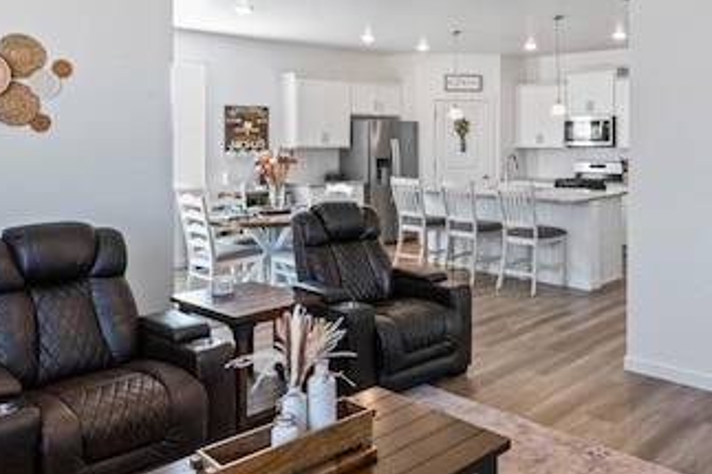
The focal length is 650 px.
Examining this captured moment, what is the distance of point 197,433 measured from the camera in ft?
9.87

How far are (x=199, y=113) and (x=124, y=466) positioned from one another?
5.55m

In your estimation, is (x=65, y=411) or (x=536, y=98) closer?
(x=65, y=411)

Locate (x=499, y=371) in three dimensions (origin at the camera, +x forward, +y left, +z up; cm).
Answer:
(417, -94, -85)

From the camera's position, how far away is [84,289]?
10.9 feet

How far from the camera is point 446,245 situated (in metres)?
7.14

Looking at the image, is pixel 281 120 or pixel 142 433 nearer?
pixel 142 433

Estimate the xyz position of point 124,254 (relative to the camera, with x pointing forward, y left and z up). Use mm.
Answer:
(3451, 1124, -67)

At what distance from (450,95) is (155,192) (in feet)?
19.6

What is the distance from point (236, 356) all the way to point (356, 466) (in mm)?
1337

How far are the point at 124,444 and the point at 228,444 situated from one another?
950 mm

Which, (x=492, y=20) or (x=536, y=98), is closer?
(x=492, y=20)

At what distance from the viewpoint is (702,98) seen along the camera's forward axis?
356cm

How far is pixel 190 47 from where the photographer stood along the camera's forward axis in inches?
301

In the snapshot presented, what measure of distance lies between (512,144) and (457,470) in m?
7.85

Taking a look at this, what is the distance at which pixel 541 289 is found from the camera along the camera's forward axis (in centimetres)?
618

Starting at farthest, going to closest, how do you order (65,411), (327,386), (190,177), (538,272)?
(190,177) > (538,272) > (65,411) > (327,386)

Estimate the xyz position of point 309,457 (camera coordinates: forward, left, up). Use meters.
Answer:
(1.98, 0.12, -0.62)

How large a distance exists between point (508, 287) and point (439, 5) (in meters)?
2.81

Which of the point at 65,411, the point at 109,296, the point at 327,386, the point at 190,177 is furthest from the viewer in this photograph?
the point at 190,177

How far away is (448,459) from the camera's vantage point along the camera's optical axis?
6.89 feet

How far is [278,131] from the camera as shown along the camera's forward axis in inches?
337

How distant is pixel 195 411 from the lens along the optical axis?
2.99m
